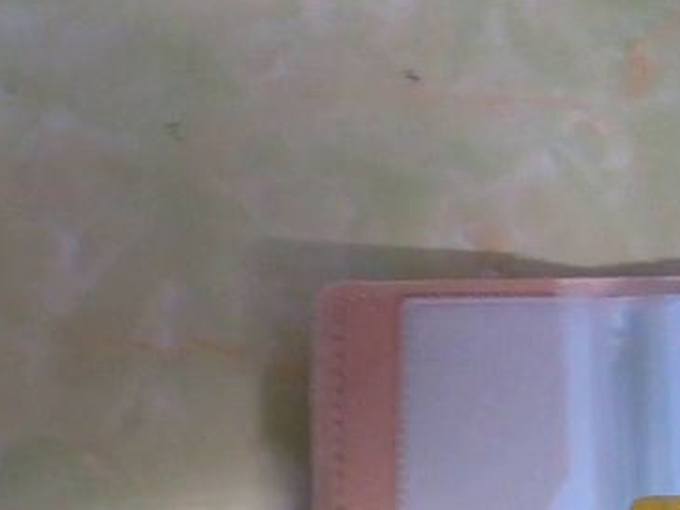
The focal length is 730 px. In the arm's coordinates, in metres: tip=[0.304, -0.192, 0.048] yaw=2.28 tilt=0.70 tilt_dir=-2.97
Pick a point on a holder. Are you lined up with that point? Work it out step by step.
Holder: pixel (563, 499)
Spot straight below the gripper: (172, 439)
Error right in the picture ≈ 0.083 m
Error up in the picture ≈ -0.016 m
Picture right, in the arm's axes = (cos(yaw), sin(yaw)) = (cos(2.28), sin(2.28)) = (-0.651, 0.759)
Picture up, in the arm's axes = (-sin(yaw), cos(yaw)) = (-0.759, -0.651)
Move = error right · picture right + error up · picture up = 0.083 · (-0.651, 0.759) + (-0.016) · (-0.759, -0.651) = (-0.042, 0.073) m
Goal = tip + move = (0.304, -0.192) + (-0.042, 0.073) = (0.262, -0.119) m
Distance to move = √((-0.042)² + 0.073²) = 0.084 m
Lined up (within 0.02 m)? 0.084 ≥ 0.02, so no
